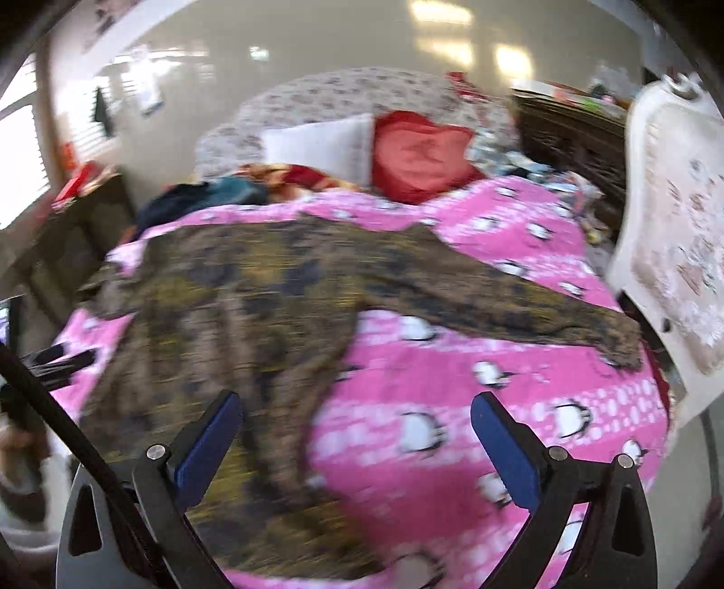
depth of the surface at column 207, row 500 - 19.2 cm.
distance the surface at column 224, row 157 to the surface at column 207, row 500 - 119.0 cm.
the surface at column 196, row 478/the surface at column 392, row 139 farther from lens - The surface at column 392, row 139.
